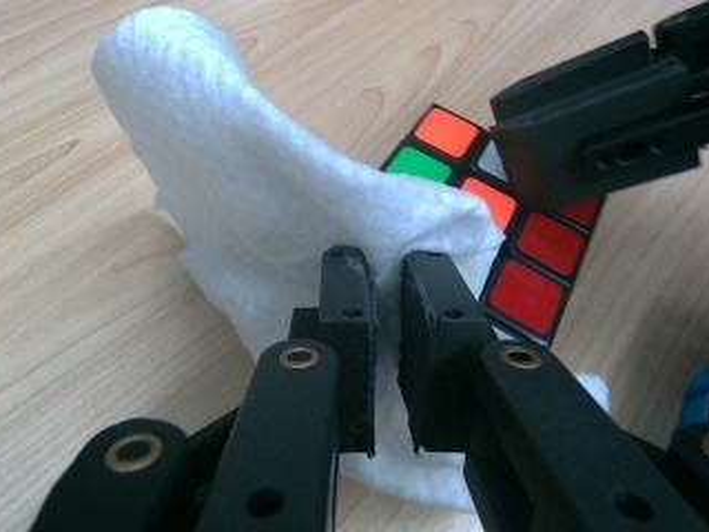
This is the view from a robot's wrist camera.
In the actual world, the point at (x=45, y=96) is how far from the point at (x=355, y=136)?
~12.9 centimetres.
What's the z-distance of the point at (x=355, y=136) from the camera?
~20.7 centimetres.
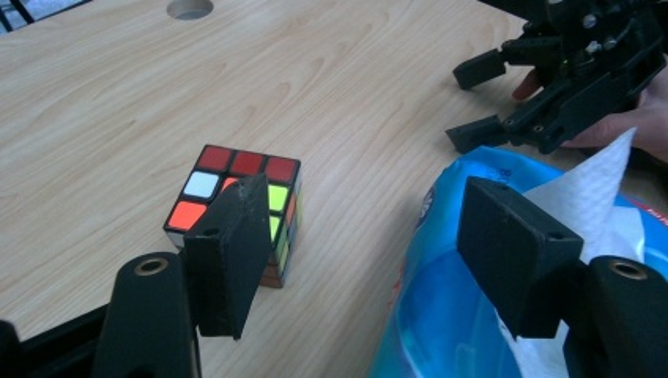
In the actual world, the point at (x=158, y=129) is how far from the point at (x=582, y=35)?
~30.0 centimetres.
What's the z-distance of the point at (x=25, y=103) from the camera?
~27.9 centimetres.
